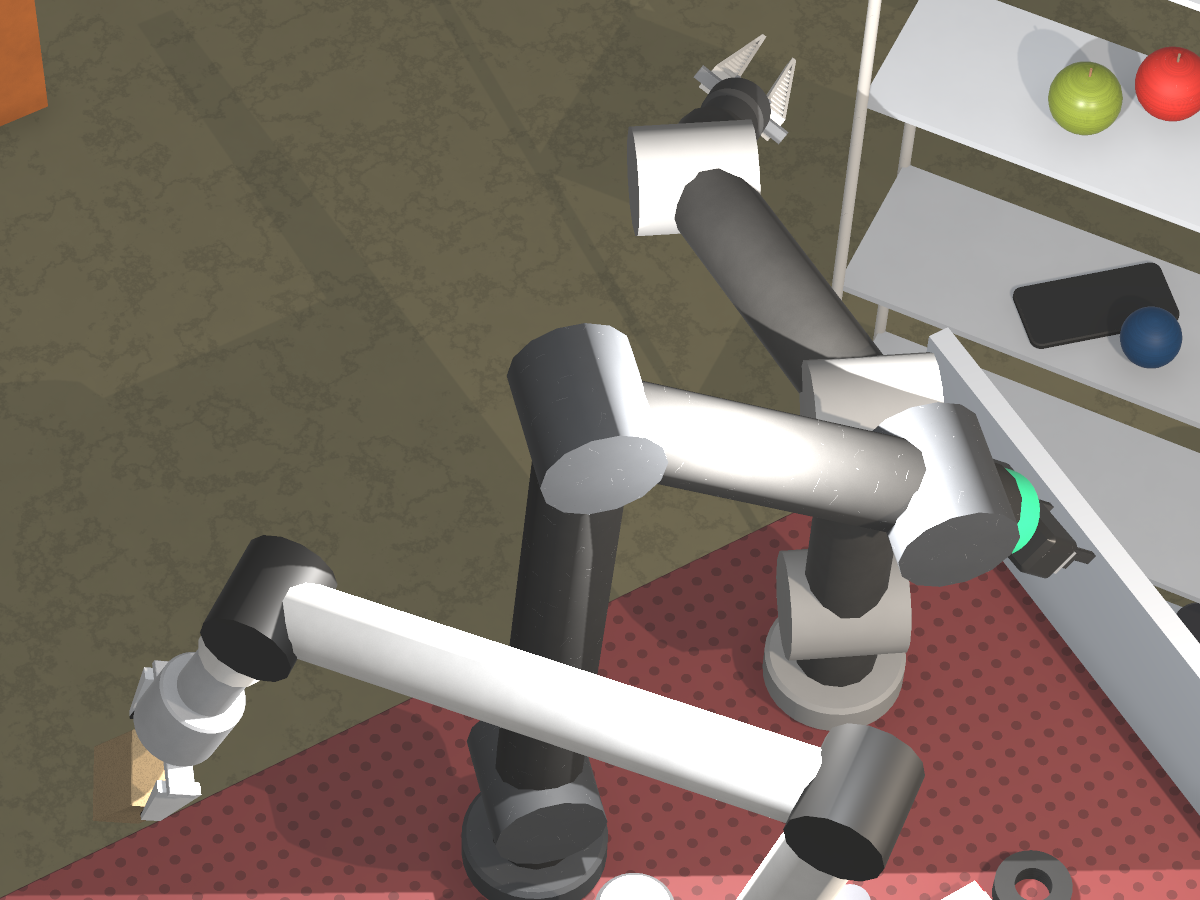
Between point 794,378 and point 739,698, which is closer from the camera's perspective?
point 794,378

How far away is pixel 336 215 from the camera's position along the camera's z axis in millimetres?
4880

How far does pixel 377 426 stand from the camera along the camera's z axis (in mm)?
4700

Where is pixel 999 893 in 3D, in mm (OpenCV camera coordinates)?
(336, 373, 3339)

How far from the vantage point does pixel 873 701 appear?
342.7 centimetres

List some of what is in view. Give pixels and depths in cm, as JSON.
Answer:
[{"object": "box", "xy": [123, 779], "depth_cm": 304.3}]

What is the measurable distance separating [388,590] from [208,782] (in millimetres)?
322

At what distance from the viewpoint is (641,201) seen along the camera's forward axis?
330.3cm

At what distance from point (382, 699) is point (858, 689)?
1.15 m

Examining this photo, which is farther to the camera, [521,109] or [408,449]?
[521,109]

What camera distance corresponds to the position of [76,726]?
4451 millimetres

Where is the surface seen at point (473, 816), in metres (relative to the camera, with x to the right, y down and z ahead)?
(-0.107, 0.309, 3.348)

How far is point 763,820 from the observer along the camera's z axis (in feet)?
11.14

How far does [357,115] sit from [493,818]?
6.203 feet

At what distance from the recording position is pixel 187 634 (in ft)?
14.85

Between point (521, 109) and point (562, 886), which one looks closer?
point (562, 886)

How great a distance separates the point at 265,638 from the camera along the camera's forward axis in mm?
2826

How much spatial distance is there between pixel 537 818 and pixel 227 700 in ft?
1.23
